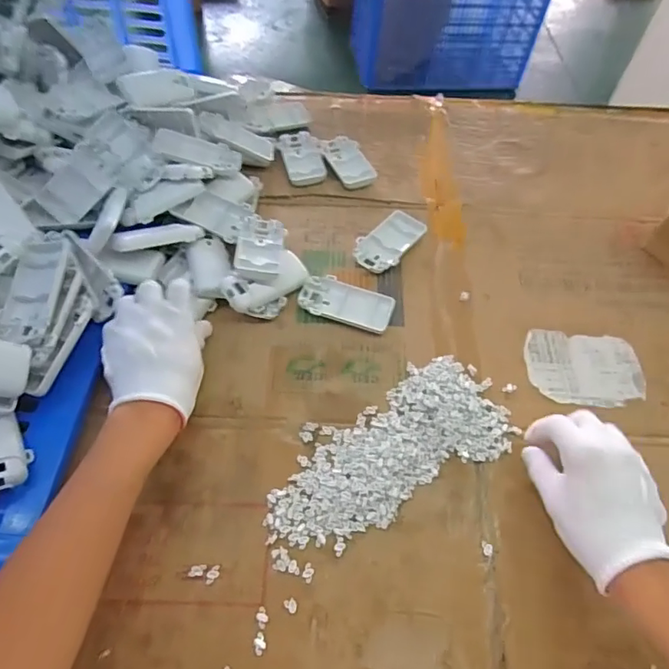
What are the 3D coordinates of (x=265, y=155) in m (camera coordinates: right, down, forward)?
(-0.086, -0.225, 0.662)

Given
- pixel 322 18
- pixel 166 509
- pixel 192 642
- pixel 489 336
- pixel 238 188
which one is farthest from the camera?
pixel 322 18

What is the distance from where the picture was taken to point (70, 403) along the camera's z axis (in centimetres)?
45.4

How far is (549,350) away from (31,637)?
48.5 cm

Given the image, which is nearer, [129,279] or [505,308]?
[129,279]

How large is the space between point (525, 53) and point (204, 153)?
1557mm

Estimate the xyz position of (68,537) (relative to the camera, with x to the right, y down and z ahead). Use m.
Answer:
(-0.174, 0.133, 0.346)

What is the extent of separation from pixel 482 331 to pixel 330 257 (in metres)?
0.184

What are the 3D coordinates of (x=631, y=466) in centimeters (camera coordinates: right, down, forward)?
(21.4, 9.5, 38.1)

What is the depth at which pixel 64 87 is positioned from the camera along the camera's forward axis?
22.86 inches

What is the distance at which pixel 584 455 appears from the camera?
394 millimetres

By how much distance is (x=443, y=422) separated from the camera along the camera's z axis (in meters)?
0.477

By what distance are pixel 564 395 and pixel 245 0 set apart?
2223 mm

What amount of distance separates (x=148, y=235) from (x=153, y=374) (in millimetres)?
158

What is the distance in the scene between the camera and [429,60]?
1.729 metres

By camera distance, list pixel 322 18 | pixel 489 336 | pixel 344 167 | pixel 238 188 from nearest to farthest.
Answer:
1. pixel 489 336
2. pixel 238 188
3. pixel 344 167
4. pixel 322 18

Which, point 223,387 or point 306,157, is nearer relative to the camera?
point 223,387

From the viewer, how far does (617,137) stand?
73.5cm

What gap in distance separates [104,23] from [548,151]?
58.8 centimetres

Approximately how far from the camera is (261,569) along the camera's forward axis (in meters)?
0.418

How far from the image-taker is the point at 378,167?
0.679 m

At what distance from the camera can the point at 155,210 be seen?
549 millimetres
